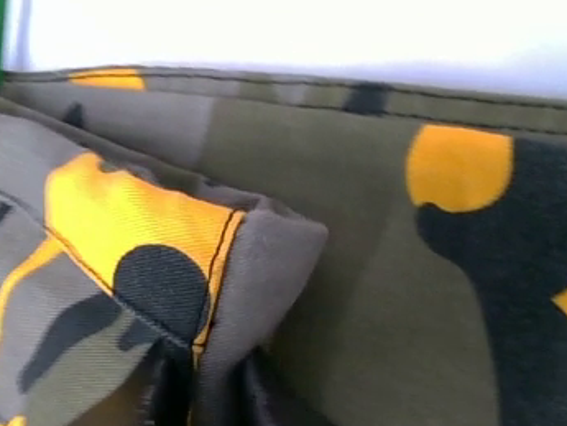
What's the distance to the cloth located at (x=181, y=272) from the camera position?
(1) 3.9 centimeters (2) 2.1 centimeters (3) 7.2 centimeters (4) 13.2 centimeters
4
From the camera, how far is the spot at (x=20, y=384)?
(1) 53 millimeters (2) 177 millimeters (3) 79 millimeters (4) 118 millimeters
2
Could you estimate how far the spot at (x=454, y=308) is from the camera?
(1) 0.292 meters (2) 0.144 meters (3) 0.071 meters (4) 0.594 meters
2
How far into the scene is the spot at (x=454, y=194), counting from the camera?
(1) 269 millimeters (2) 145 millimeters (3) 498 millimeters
2
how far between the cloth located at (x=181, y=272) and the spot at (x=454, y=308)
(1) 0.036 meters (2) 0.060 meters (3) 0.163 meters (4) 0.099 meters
2
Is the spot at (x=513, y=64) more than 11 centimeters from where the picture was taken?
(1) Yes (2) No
1
